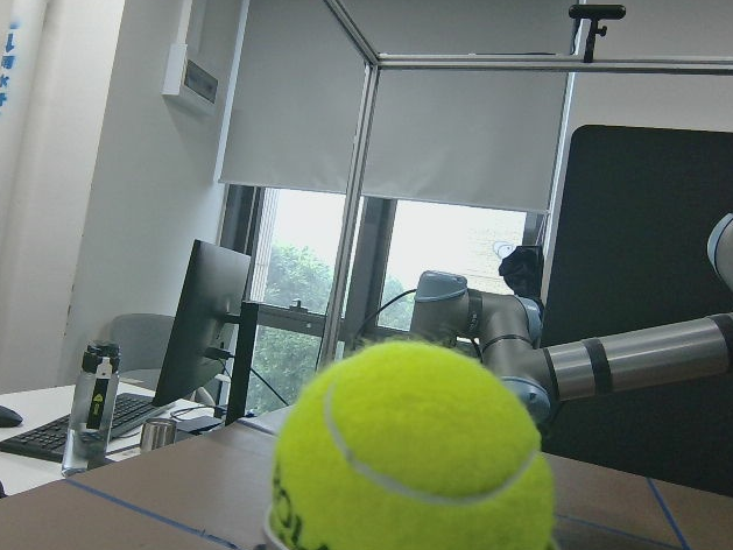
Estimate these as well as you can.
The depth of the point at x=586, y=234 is 86 inches.
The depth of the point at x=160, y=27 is 96 inches.
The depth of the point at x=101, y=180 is 88 inches.
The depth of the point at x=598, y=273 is 85 inches.
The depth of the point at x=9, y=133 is 87 inches.
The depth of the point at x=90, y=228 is 88 inches.
